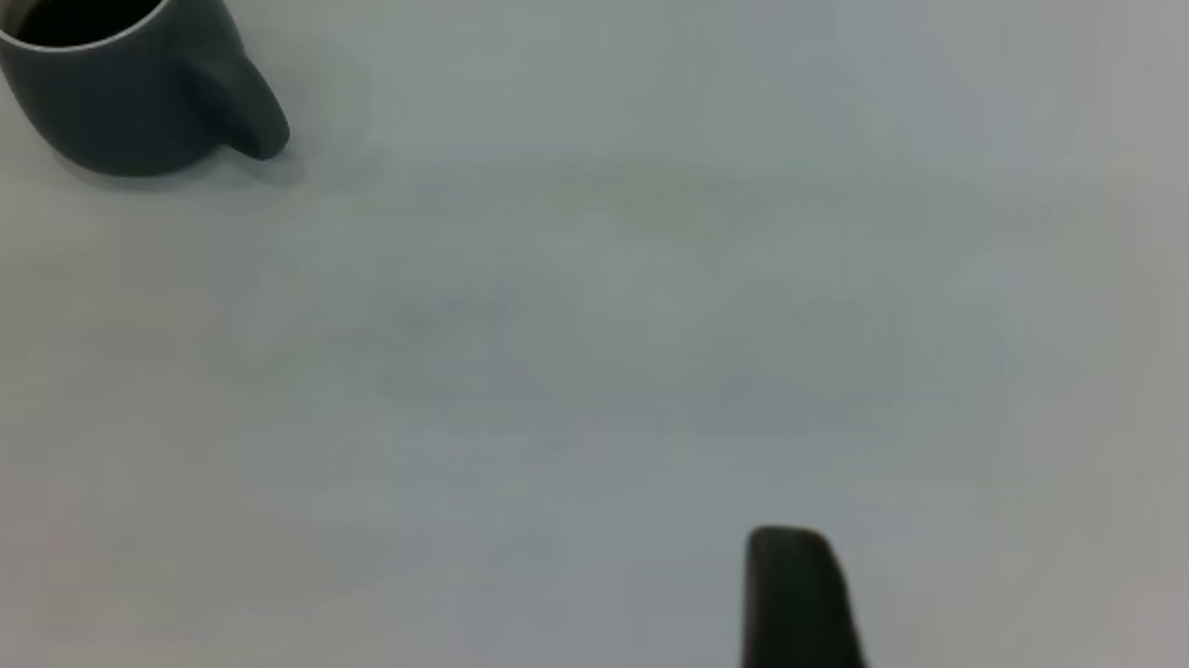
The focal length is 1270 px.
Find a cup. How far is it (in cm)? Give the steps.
Location: (115, 67)
Endpoints: (23, 108), (221, 1)
Span in pixels = √((221 − 23)² + (108 − 1)²) = 225 px
Actual span ≈ 9.3 cm
Depth = focal length × actual span ÷ span in pixels = 1270 × 9.3 ÷ 225 = 52.5 cm
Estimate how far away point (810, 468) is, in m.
0.50
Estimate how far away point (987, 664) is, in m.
0.46
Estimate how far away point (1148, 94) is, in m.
0.59
